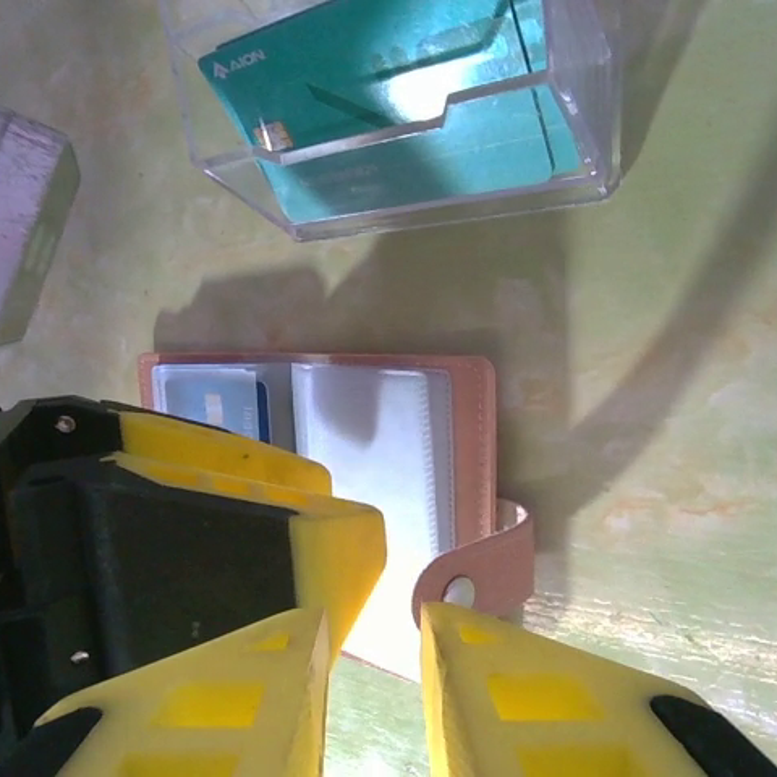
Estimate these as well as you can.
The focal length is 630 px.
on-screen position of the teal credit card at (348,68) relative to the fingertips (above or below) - above
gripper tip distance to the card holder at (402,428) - 9.8 centimeters
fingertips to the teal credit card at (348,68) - 13.1 centimeters
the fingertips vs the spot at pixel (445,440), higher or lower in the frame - lower
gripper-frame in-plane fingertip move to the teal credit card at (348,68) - 0.5 centimeters to the left and 7.9 centimeters up
